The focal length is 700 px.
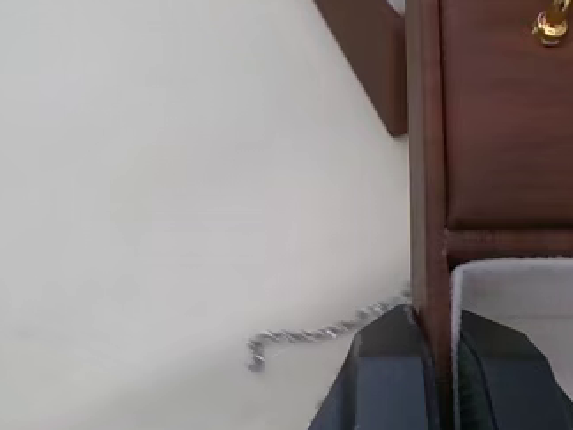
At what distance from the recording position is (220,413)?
187 millimetres

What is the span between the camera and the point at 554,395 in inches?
2.97

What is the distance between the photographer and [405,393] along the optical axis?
0.074m

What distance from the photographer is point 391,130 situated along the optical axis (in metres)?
0.211

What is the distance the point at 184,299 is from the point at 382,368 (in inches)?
5.06

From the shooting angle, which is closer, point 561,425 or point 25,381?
point 561,425

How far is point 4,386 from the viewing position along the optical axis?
198mm

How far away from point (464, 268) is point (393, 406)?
2.5 centimetres

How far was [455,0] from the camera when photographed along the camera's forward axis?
0.330 feet

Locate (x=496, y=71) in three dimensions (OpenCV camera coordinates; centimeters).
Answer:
(2.9, -2.0, 9.5)

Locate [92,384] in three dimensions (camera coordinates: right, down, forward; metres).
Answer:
(-0.053, 0.047, 0.195)

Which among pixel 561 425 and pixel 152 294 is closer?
pixel 561 425

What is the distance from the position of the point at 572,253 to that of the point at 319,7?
17.4 cm

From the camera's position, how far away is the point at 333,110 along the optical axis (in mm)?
227

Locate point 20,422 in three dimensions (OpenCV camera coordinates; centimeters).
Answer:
(-7.2, 5.6, 19.3)

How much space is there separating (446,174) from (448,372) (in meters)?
0.026

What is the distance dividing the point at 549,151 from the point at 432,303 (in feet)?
0.085

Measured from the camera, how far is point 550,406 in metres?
0.073

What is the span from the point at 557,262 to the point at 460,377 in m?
0.029

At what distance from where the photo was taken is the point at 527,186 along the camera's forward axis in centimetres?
8.7
